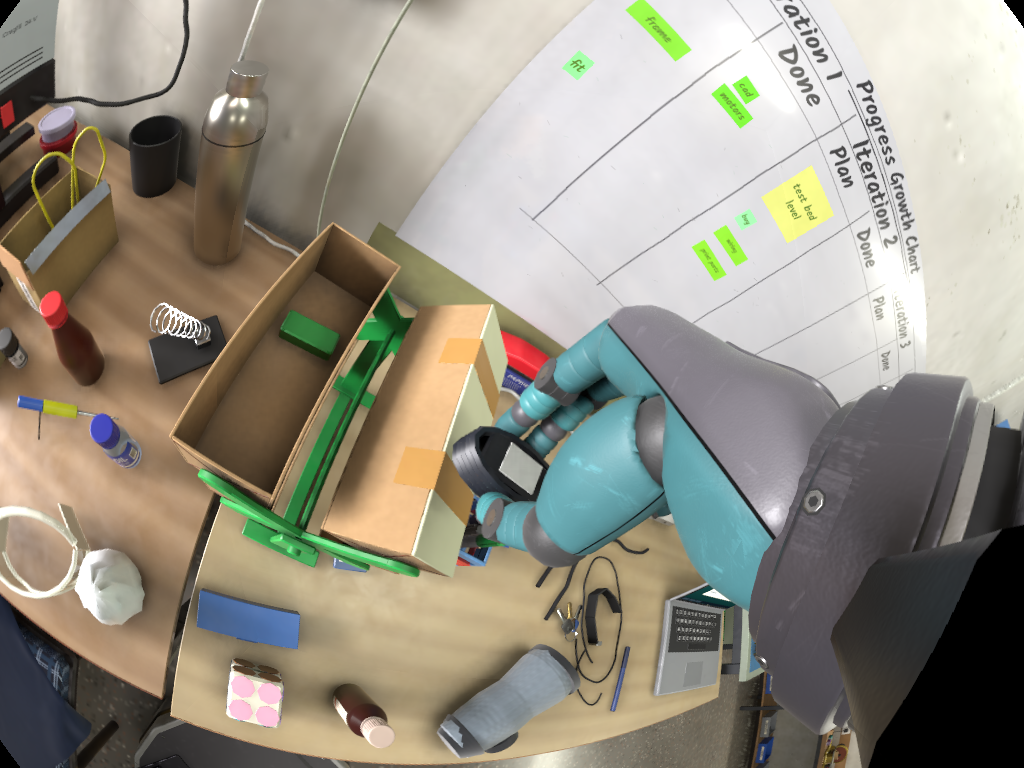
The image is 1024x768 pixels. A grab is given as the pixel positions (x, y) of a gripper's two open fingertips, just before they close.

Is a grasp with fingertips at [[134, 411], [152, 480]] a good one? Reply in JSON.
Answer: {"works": false, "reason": "misses"}

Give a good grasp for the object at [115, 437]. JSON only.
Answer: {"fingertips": [[99, 459], [124, 417]]}

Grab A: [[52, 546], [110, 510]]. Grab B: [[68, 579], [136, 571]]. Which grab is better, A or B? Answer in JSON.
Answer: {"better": "B", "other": "misses"}

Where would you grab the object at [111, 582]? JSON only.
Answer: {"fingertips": [[93, 546], [129, 630]]}

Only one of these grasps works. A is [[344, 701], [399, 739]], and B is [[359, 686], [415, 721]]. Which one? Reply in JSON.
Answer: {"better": "A", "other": "slips"}

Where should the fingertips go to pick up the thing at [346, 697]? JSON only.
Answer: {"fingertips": [[348, 734], [388, 708]]}

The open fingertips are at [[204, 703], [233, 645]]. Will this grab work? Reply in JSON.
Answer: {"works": false, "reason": "slips"}

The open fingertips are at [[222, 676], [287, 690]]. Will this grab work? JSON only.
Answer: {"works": true}

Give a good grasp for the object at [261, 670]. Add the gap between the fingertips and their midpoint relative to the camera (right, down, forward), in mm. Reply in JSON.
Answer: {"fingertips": [[218, 680], [288, 699]], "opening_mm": 76, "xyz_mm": [-258, 307, 222]}

